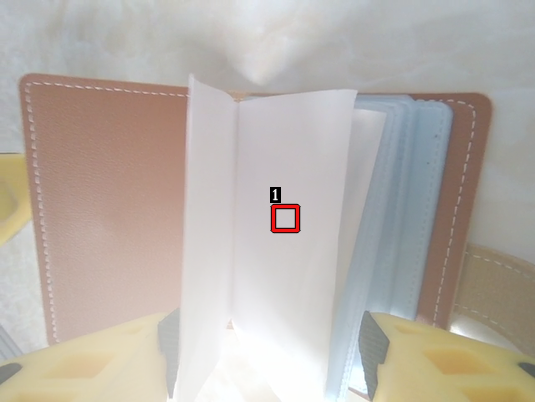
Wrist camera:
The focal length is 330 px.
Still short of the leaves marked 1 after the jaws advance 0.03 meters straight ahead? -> no
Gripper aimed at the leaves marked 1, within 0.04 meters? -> yes
